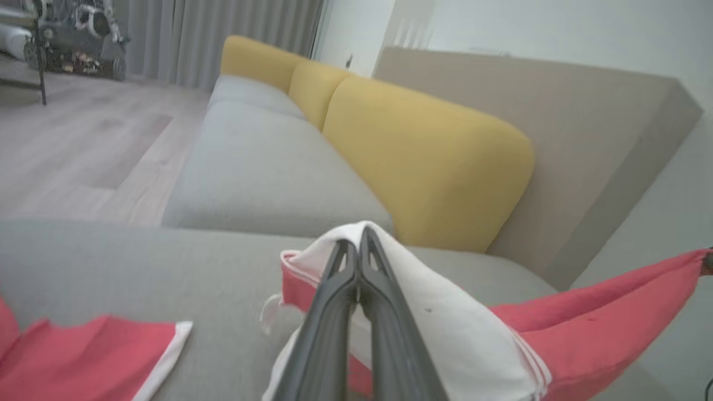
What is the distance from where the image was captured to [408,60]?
1.469 metres

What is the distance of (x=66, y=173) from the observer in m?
1.003

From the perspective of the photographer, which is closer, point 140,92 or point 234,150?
point 234,150

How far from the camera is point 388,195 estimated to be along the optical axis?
0.903 metres

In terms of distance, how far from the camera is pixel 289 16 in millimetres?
3048

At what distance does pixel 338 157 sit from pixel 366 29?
54.98 inches

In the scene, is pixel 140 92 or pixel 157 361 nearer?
pixel 157 361

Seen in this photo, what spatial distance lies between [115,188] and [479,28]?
183.2 cm

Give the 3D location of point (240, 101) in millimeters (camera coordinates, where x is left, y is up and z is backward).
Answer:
(630, 605, -1459)

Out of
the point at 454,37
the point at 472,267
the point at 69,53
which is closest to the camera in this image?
the point at 472,267

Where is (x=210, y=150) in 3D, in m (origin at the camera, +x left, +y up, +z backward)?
(0.413, 0.177, -0.759)

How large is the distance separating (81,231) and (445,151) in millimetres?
726

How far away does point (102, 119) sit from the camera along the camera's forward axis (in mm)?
1536

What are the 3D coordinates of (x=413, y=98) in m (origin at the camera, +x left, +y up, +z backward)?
(-0.192, 0.392, -0.932)

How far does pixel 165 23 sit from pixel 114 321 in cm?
362.8

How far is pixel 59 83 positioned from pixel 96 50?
64.8cm

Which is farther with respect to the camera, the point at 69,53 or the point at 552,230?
the point at 69,53

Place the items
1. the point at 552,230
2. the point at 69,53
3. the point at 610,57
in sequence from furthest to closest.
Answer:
the point at 69,53 > the point at 610,57 > the point at 552,230

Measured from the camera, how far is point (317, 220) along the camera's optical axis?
65.4 cm

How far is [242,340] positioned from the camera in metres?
0.279

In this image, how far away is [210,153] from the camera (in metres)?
0.738

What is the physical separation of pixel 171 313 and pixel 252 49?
8.926 feet

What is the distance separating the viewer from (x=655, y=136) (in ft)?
2.055
